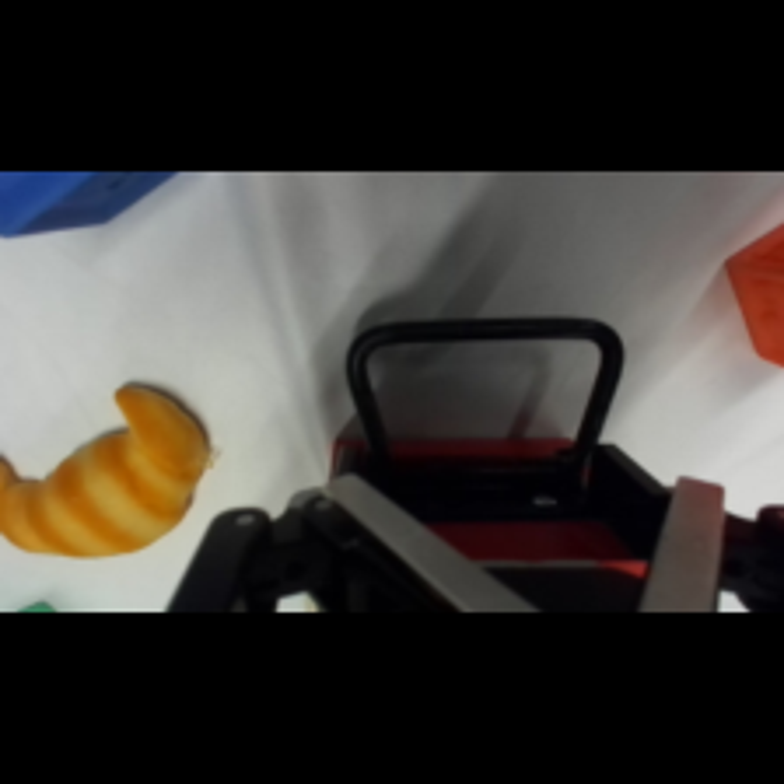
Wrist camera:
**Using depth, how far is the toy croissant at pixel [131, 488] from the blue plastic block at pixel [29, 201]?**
around 11.8 centimetres

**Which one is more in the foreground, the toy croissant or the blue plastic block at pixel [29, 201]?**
the blue plastic block

